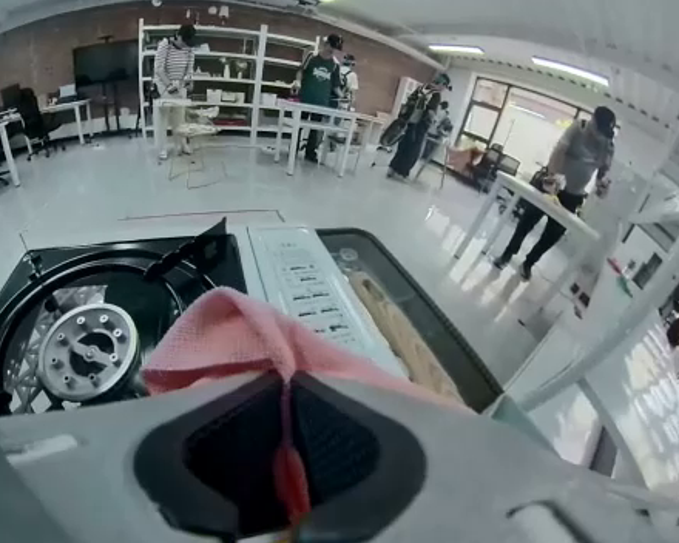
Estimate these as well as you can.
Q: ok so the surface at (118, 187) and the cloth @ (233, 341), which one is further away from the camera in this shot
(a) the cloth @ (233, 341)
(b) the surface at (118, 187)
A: (b) the surface at (118, 187)
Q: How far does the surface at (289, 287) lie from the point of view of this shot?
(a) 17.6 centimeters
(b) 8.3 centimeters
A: (a) 17.6 centimeters
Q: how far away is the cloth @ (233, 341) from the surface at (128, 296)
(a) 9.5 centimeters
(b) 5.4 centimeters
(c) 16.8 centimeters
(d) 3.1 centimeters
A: (a) 9.5 centimeters
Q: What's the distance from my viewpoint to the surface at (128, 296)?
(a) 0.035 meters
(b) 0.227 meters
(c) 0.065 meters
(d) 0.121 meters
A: (d) 0.121 meters
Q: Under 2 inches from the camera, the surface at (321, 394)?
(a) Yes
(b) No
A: (b) No
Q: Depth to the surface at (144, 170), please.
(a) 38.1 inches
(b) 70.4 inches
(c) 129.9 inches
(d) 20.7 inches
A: (b) 70.4 inches
